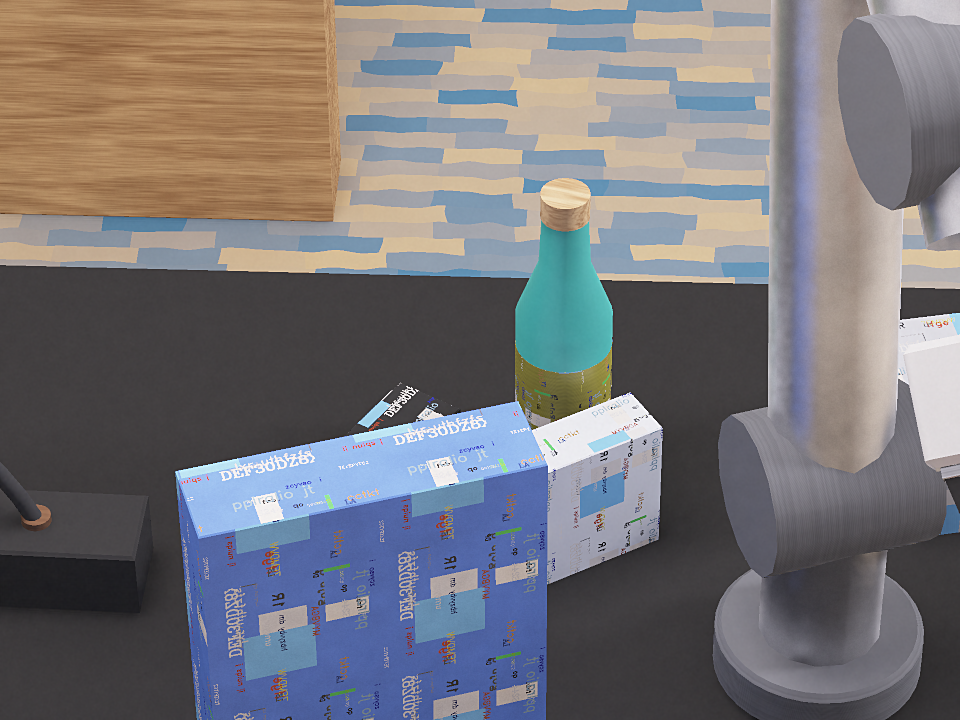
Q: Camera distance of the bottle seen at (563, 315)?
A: I'd say 2.13 m.
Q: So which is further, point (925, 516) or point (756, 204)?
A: The more distant is point (756, 204).
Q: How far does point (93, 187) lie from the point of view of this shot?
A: Around 3.47 m.
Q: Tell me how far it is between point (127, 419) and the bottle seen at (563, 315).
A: Looks like 0.33 m.
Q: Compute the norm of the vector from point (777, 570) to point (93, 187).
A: Roughly 1.60 m in a straight line.
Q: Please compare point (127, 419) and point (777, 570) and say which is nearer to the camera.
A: It's point (777, 570).
